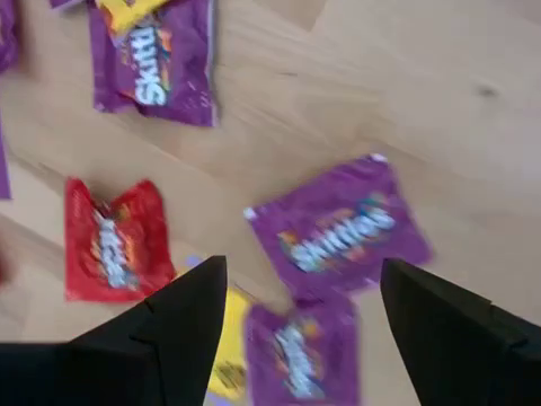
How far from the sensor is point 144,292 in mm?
229

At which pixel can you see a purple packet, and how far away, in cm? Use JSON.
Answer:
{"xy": [338, 240], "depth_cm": 19.8}

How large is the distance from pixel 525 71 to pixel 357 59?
3.15 inches

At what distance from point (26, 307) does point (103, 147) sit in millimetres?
138

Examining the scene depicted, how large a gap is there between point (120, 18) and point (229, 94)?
0.067m

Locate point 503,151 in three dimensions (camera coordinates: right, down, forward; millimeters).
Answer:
(118, -26, 184)

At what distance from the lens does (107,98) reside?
0.634 feet

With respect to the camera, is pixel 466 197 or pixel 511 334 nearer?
pixel 511 334

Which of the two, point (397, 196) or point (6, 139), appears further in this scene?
point (6, 139)

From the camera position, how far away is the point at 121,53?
0.628 feet

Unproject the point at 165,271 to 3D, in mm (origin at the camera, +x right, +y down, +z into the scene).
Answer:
(-66, 43, 228)

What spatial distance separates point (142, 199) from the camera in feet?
0.709

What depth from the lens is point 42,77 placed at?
21.6 cm

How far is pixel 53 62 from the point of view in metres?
0.213

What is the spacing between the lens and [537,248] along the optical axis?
0.193 meters

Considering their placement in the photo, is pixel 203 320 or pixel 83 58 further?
pixel 83 58

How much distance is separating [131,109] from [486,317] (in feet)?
0.666

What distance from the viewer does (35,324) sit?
264 millimetres
